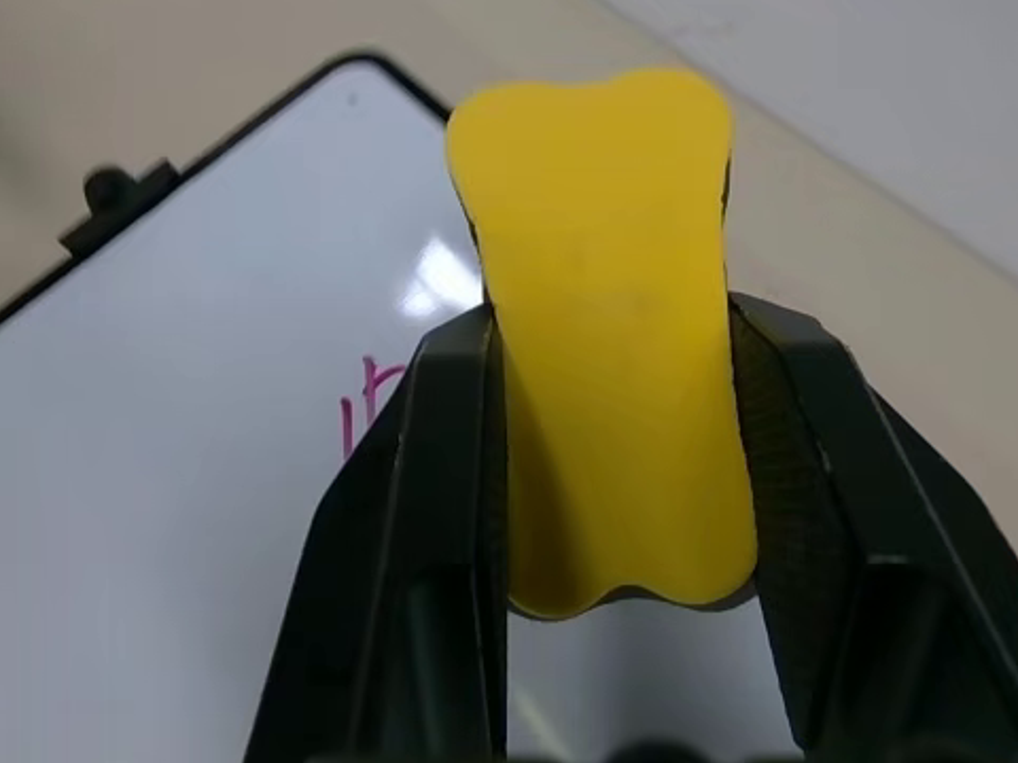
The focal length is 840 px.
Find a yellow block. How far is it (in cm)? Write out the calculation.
Position in the image: (590, 185)
Opposite edges: (585, 88), (626, 582)
Span in pixels = sqrt((626 - 585)^2 + (582 - 88)^2) = 496 px
Real span: about 5.7 cm
Distance from the camera = focal length * real span / span in pixels = 840 * 5.7 / 496 = 9.7 cm
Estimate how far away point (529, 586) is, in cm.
8.9
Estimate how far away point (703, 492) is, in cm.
8.9
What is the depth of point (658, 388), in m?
0.092
